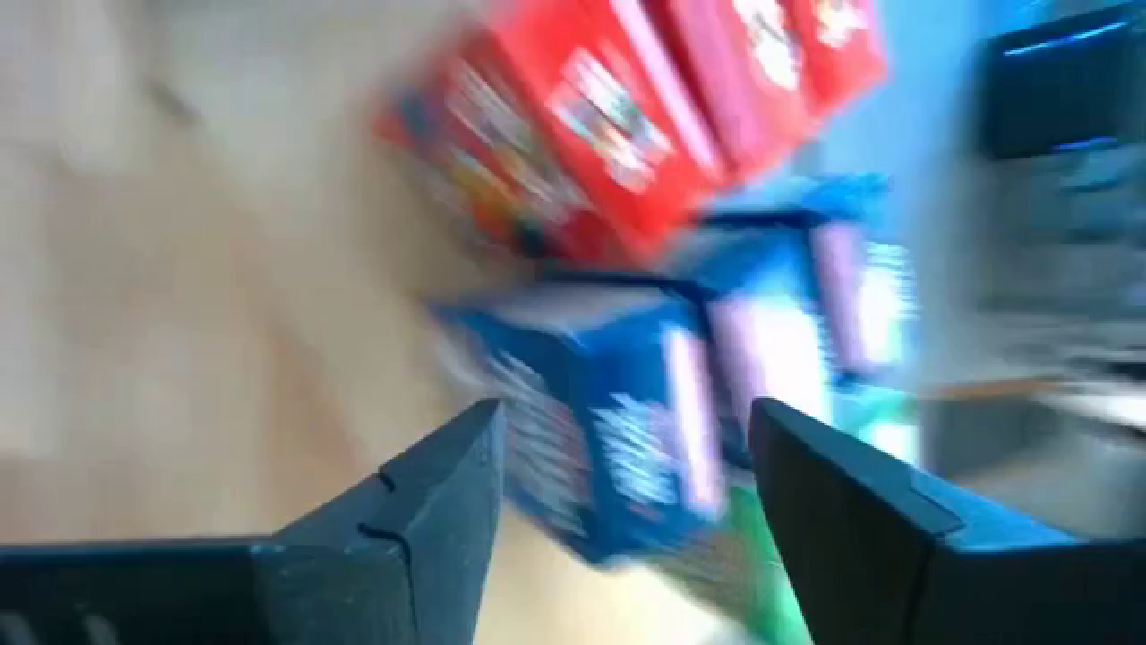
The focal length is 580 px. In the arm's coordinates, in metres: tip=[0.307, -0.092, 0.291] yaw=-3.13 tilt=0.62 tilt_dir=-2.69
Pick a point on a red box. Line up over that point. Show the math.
Red box: pixel (550, 119)
Where the gripper would land: (400, 334)
Gap right in the picture: about 0.007 m
Gap up in the picture: about 0.065 m
Picture right, in the arm's axes = (cos(yaw), sin(yaw)) = (cos(-3.13), sin(-3.13)) = (-1.000, -0.012)
Picture up, in the arm's axes = (-sin(yaw), cos(yaw)) = (0.012, -1.000)
Move = gap right * picture right + gap up * picture up = 0.007 * (-1.000, -0.012) + 0.065 * (0.012, -1.000) = (-0.006, -0.065) m
Target = tip + move = (0.307, -0.092) + (-0.006, -0.065) = (0.301, -0.157) m
Distance to move = sqrt((-0.006)^2 + (-0.065)^2) = 0.065 m
Lined up before moving (within 0.02 m)? 0.065 >= 0.02, so no
